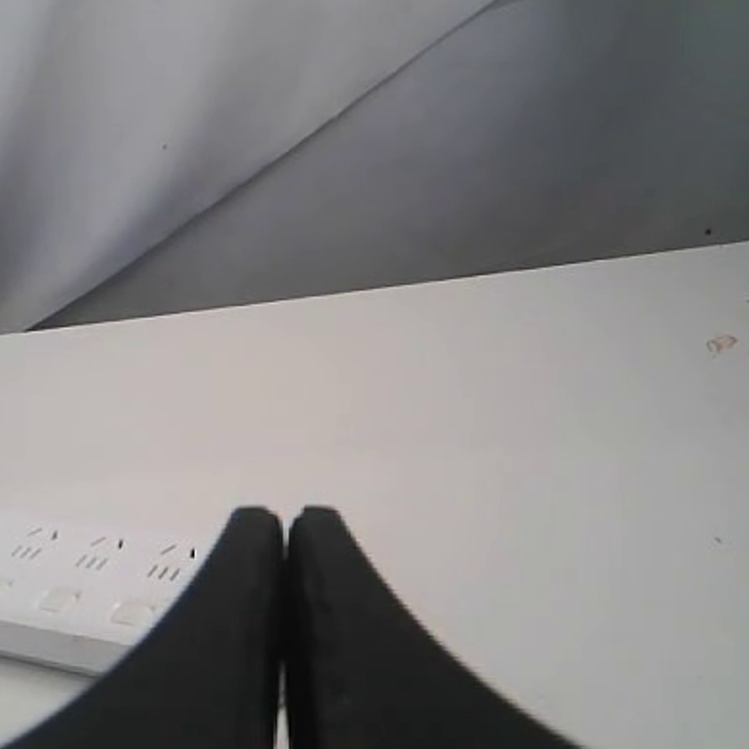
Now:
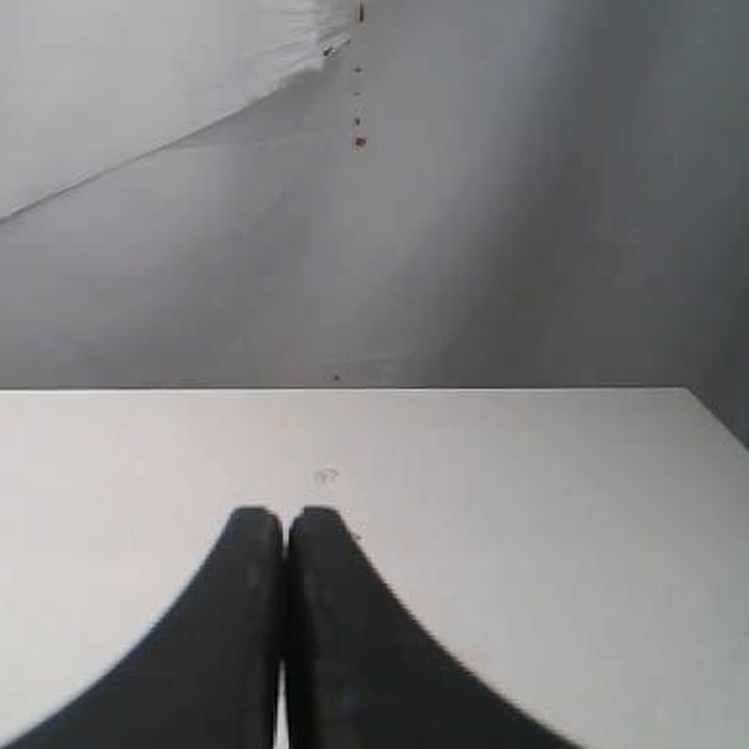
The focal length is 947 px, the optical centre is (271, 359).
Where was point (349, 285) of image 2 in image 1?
[719, 123]
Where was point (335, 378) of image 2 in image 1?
[710, 231]
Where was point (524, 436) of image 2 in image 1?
out of view
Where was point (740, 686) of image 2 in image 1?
out of view
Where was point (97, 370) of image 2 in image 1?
[440, 259]
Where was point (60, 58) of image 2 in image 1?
out of view
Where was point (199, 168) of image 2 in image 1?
[527, 24]
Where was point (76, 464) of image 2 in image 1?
[436, 356]
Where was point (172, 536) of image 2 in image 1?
[548, 421]
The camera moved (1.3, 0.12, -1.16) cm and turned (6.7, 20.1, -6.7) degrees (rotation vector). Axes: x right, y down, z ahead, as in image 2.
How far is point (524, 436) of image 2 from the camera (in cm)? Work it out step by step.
Match in image 1: out of view, so can't triangulate
Estimated depth ≈ 66.9 cm
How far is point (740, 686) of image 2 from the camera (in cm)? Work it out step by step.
Match in image 1: out of view, so can't triangulate
Estimated depth ≈ 42.8 cm
